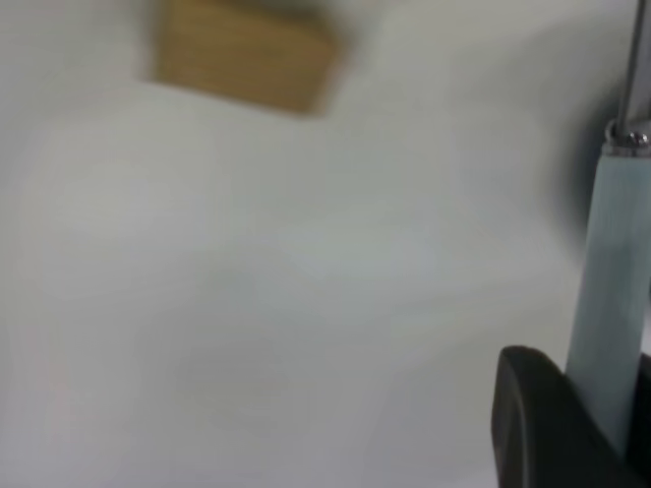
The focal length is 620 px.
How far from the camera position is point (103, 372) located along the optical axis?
0.329 meters

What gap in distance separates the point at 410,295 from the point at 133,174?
0.160 metres

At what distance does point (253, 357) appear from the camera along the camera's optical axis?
1.138 feet

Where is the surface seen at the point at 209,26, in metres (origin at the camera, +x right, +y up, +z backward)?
(-0.041, 0.075, -0.208)

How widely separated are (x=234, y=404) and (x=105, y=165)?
0.168 metres

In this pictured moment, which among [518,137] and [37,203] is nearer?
[37,203]

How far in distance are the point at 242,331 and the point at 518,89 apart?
0.599ft

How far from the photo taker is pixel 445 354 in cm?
37.9

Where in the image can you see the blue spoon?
(610, 305)

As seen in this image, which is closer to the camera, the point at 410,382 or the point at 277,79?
the point at 277,79

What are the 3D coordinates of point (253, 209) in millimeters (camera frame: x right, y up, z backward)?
(-37, 19, -289)

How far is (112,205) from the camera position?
0.273 m

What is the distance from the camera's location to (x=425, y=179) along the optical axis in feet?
0.982

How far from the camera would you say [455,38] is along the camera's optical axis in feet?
0.851

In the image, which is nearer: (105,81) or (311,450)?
(105,81)

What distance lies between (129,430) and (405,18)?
0.267 metres

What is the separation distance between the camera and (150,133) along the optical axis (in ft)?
0.843

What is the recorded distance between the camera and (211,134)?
263mm
